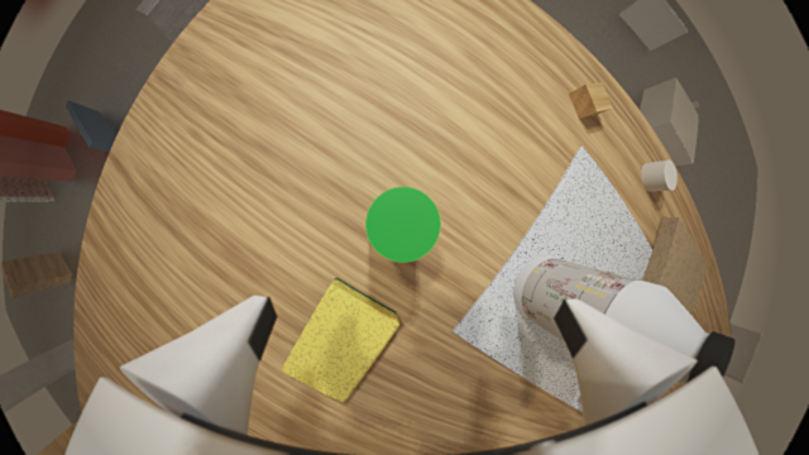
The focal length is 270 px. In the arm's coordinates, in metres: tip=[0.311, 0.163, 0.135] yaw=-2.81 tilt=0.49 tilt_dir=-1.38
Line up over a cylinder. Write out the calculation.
Cylinder: pixel (402, 224)
Going straight down, the gripper lands at: (395, 257)
Gap right in the picture ≈ -0.005 m (measured in the arm's xy plane; from this camera angle, the point appears right of the landing spot)
Gap up in the picture ≈ 0.029 m
Picture right, in the arm's axes = (cos(yaw), sin(yaw)) = (cos(-2.81), sin(-2.81)) = (-0.946, -0.326)
Picture up, in the arm's axes = (-sin(yaw), cos(yaw)) = (0.326, -0.946)
Move = gap right * picture right + gap up * picture up = -0.005 * (-0.946, -0.326) + 0.029 * (0.326, -0.946) = (0.014, -0.026) m
Goal = tip + move = (0.311, 0.163) + (0.014, -0.026) = (0.325, 0.137) m
Distance to move = sqrt(0.014^2 + (-0.026)^2) = 0.030 m
Lined up before the move (within 0.02 m)? 0.030 >= 0.02, so no
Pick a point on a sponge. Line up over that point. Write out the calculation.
Sponge: pixel (340, 340)
Going straight down, the gripper lands at: (395, 257)
Gap right in the picture ≈ -0.040 m
Gap up in the picture ≈ -0.057 m
Picture right, in the arm's axes = (cos(yaw), sin(yaw)) = (cos(-2.81), sin(-2.81)) = (-0.946, -0.326)
Picture up, in the arm's axes = (-sin(yaw), cos(yaw)) = (0.326, -0.946)
Move = gap right * picture right + gap up * picture up = -0.040 * (-0.946, -0.326) + (-0.057) * (0.326, -0.946) = (0.019, 0.067) m
Goal = tip + move = (0.311, 0.163) + (0.019, 0.067) = (0.330, 0.230) m
Distance to move = sqrt(0.019^2 + 0.067^2) = 0.070 m
Lined up before the move (within 0.02 m)? 0.070 >= 0.02, so no
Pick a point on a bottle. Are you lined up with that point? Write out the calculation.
Bottle: pixel (622, 305)
Going straight down, the gripper lands at: (395, 257)
Gap right in the picture ≈ 0.107 m
Gap up in the picture ≈ -0.007 m
Picture right, in the arm's axes = (cos(yaw), sin(yaw)) = (cos(-2.81), sin(-2.81)) = (-0.946, -0.326)
Picture up, in the arm's axes = (-sin(yaw), cos(yaw)) = (0.326, -0.946)
Move = gap right * picture right + gap up * picture up = 0.107 * (-0.946, -0.326) + (-0.007) * (0.326, -0.946) = (-0.104, -0.028) m
Goal = tip + move = (0.311, 0.163) + (-0.104, -0.028) = (0.207, 0.135) m
Distance to move = sqrt((-0.104)^2 + (-0.028)^2) = 0.108 m
Lined up (within 0.02 m)? 0.108 >= 0.02, so no
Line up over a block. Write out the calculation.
Block: pixel (590, 100)
Going straight down, the gripper lands at: (395, 257)
Gap right in the picture ≈ 0.171 m
Gap up in the picture ≈ 0.146 m
Picture right, in the arm's axes = (cos(yaw), sin(yaw)) = (cos(-2.81), sin(-2.81)) = (-0.946, -0.326)
Picture up, in the arm's axes = (-sin(yaw), cos(yaw)) = (0.326, -0.946)
Move = gap right * picture right + gap up * picture up = 0.171 * (-0.946, -0.326) + 0.146 * (0.326, -0.946) = (-0.114, -0.194) m
Goal = tip + move = (0.311, 0.163) + (-0.114, -0.194) = (0.197, -0.031) m
Distance to move = sqrt((-0.114)^2 + (-0.194)^2) = 0.225 m
Lined up before the move (within 0.02 m)? 0.225 >= 0.02, so no
